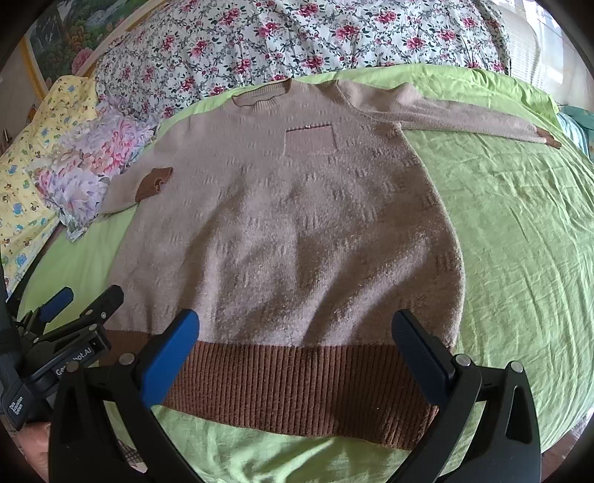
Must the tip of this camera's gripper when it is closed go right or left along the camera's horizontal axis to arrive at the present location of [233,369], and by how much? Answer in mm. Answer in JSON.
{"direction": "left", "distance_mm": 50}

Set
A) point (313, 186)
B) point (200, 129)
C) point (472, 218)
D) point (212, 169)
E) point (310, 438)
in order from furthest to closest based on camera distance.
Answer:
point (200, 129), point (212, 169), point (313, 186), point (472, 218), point (310, 438)

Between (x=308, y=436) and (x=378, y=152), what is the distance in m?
0.31

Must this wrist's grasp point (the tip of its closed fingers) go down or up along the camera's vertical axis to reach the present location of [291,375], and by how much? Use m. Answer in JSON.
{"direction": "down", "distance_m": 0.059}

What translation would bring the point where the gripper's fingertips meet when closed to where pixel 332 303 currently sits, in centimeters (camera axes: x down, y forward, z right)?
(0.8, 4.8, 2.9)

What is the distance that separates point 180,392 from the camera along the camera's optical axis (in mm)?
156

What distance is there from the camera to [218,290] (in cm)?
20.6

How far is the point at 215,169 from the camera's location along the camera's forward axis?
12.75 inches

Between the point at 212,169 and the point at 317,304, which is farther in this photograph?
the point at 212,169

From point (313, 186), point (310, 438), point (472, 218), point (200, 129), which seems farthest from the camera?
point (200, 129)

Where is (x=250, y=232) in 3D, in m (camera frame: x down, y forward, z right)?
(-0.017, 0.240, -0.047)

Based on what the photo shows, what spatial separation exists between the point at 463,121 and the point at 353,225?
27.7 centimetres

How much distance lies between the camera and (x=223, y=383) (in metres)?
0.16

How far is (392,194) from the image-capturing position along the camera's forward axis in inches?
8.72

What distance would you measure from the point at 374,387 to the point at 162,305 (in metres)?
0.21

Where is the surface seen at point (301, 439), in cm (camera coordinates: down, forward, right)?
(14.0, 12.5, 0.5)

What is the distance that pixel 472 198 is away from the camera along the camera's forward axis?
0.18 meters

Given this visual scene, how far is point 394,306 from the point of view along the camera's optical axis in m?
0.16

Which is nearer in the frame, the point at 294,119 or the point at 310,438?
the point at 310,438

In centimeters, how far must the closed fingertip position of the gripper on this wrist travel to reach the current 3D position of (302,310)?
5.4

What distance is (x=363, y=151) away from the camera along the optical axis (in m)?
0.28

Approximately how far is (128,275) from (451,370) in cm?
32.9

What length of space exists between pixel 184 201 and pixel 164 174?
0.381ft

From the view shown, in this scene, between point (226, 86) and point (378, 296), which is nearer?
point (378, 296)

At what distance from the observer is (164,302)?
0.690 feet

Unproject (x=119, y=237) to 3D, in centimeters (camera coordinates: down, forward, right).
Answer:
(-1.8, 30.2, -29.2)

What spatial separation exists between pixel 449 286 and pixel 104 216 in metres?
0.57
